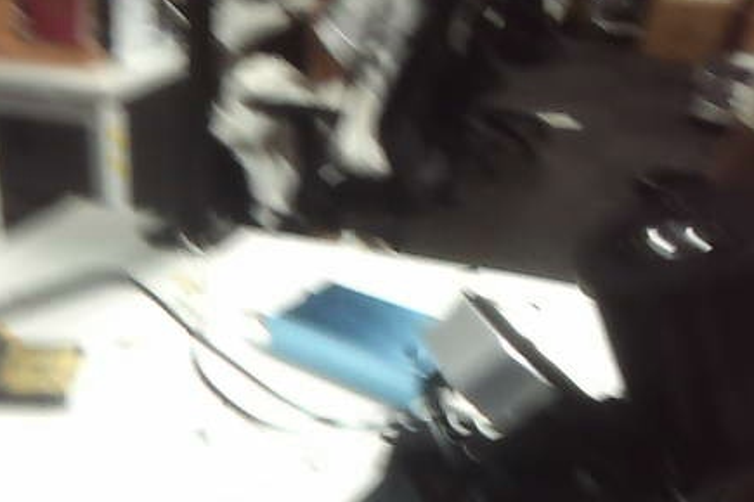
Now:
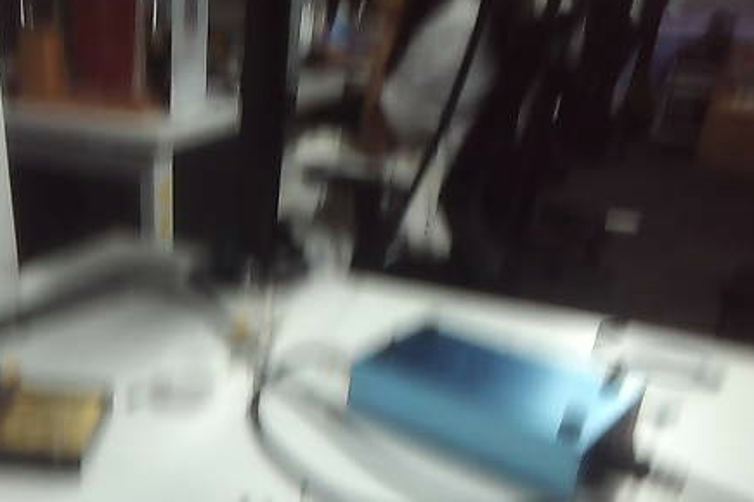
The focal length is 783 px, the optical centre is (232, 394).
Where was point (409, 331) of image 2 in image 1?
[321, 288]
